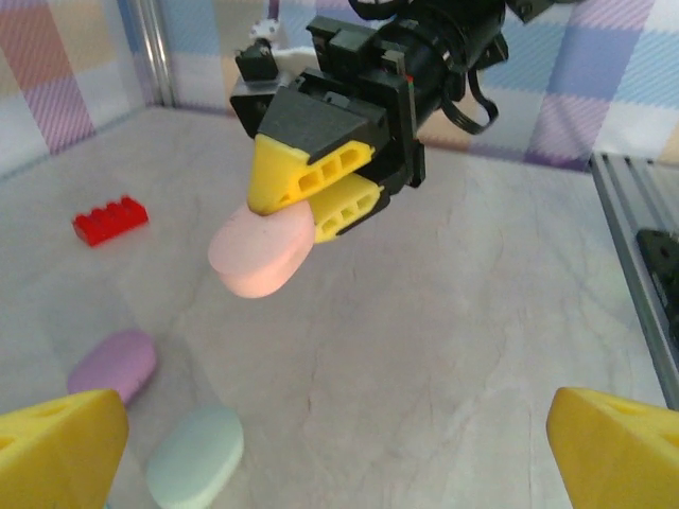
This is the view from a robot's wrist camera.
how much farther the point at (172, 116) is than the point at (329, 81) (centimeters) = 47.1
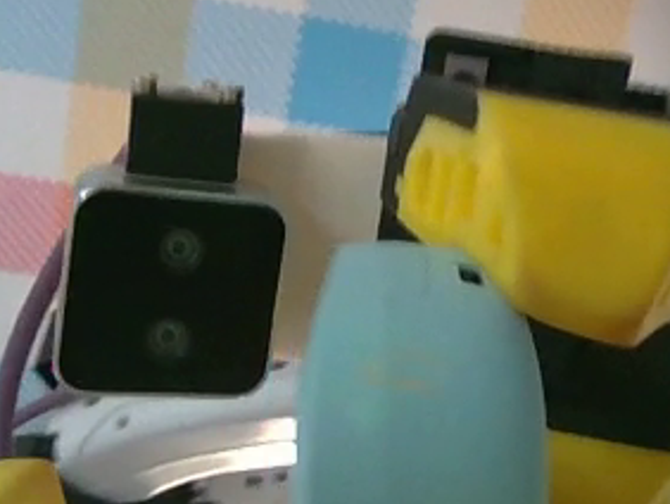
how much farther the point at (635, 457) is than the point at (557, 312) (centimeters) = 5.8
